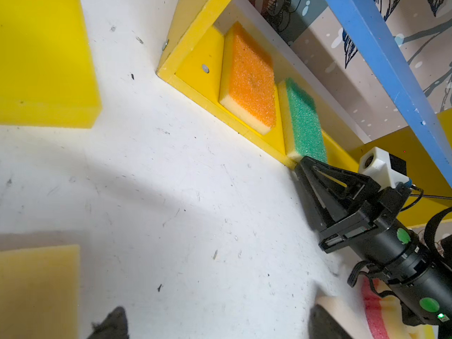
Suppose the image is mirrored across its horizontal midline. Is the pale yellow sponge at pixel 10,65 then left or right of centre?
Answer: left
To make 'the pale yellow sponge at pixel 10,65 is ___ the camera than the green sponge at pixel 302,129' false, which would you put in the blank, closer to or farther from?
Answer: farther from
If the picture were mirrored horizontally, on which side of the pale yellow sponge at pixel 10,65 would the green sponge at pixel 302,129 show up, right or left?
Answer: left
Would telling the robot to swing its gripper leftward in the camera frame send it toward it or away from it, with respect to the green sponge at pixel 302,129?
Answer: away from it
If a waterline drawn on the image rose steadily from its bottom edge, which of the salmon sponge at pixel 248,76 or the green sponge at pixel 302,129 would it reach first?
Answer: the green sponge
